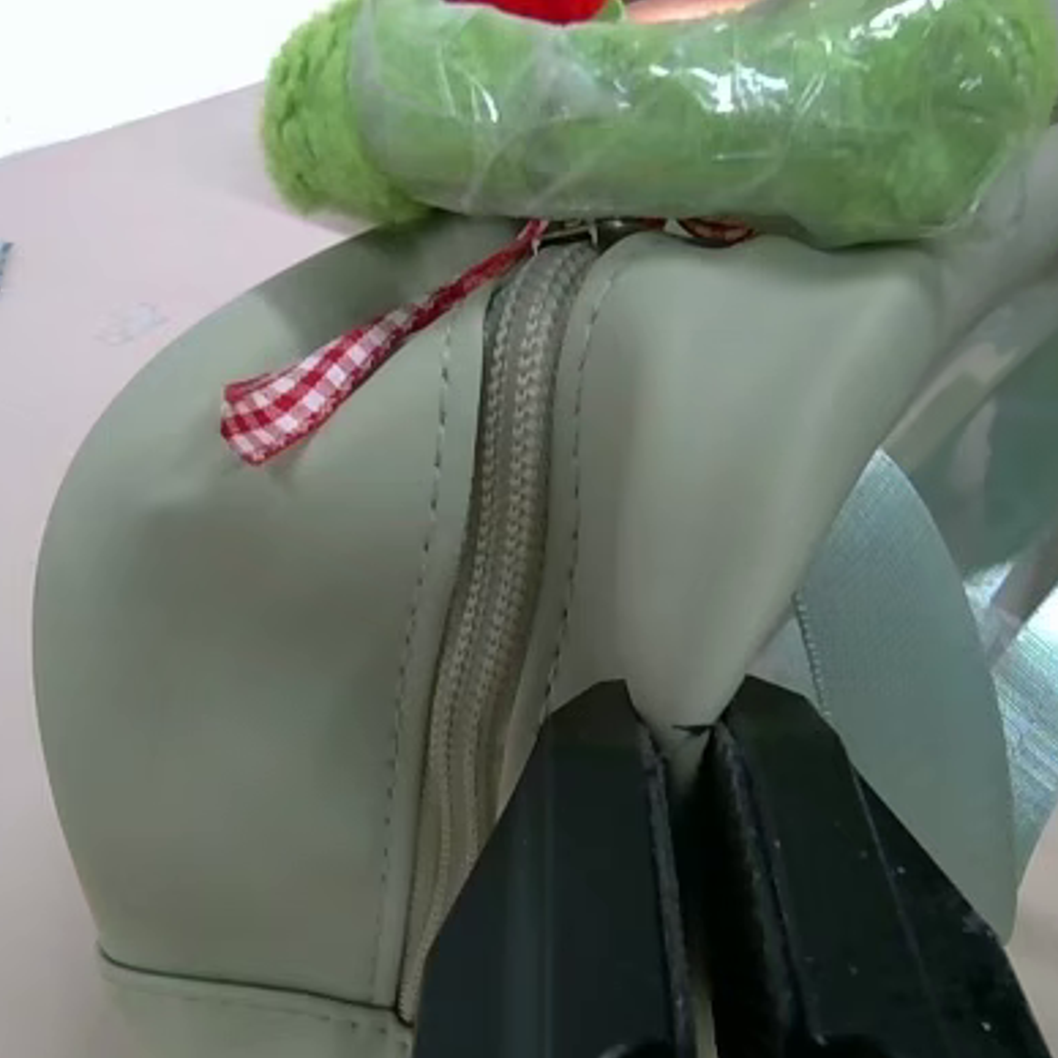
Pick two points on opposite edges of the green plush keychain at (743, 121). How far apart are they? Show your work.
Actual size: about 7.9 cm
Edges: (265, 121), (1045, 121)
Size in pixels = 1045 - 265 = 780 px
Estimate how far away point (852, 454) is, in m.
0.10
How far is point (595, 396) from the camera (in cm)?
10.1
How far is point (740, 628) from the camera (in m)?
0.09
